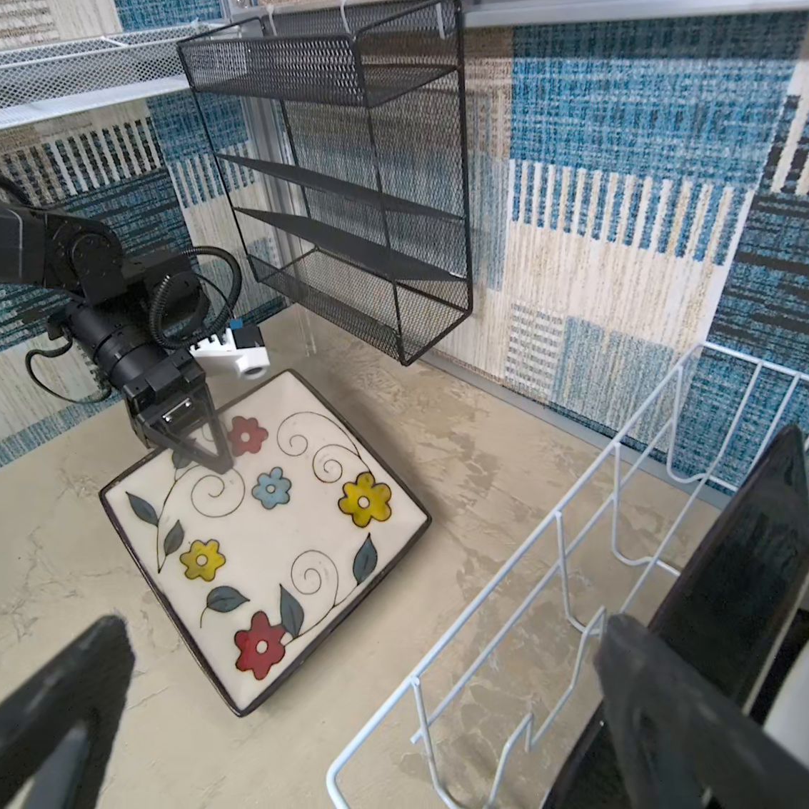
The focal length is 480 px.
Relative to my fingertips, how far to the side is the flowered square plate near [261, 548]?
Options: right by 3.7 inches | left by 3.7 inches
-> left by 3.7 inches
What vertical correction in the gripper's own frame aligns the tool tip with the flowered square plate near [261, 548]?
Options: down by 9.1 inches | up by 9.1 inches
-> down by 9.1 inches
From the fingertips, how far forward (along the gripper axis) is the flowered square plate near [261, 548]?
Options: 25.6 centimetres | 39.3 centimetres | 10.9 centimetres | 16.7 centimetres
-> 25.6 centimetres
